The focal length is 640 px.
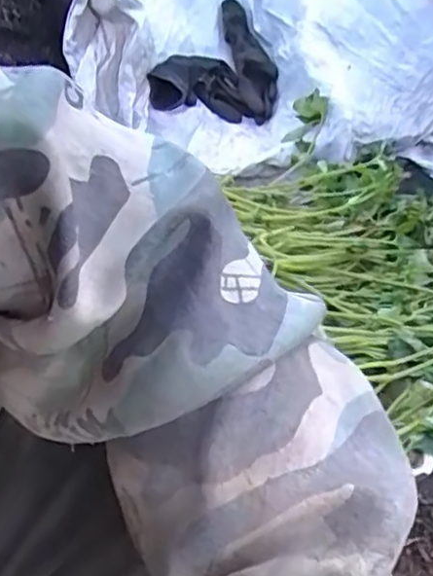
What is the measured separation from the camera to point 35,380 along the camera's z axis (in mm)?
285

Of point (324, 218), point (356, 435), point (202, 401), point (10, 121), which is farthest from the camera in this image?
point (324, 218)

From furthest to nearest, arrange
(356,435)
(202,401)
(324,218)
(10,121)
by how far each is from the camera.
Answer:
(324,218), (356,435), (202,401), (10,121)

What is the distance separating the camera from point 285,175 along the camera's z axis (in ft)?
3.24

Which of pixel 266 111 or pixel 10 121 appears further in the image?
pixel 266 111

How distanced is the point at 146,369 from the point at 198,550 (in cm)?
7.0

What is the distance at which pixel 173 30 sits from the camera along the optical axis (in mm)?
1129

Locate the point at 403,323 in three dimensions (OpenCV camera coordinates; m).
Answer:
(0.220, 0.042, 0.759)

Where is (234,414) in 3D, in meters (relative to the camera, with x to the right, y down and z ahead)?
(0.007, 0.047, 0.242)

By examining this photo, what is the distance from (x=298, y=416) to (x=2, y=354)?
0.436 ft

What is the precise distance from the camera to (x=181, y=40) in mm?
1124

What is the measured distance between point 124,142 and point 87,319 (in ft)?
0.25

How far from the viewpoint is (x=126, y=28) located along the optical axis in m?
1.02

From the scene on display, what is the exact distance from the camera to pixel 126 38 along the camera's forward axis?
1030 mm

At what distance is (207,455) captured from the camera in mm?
239

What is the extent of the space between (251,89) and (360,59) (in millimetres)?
188

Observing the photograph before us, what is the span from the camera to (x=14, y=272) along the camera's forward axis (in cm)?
22.9

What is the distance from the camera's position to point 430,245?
83.5 cm

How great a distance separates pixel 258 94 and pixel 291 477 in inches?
36.68

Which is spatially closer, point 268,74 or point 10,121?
point 10,121

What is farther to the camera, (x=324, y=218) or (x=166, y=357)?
(x=324, y=218)

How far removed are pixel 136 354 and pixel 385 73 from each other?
3.158 ft

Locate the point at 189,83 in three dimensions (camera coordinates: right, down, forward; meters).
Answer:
(-0.044, -0.331, 1.045)
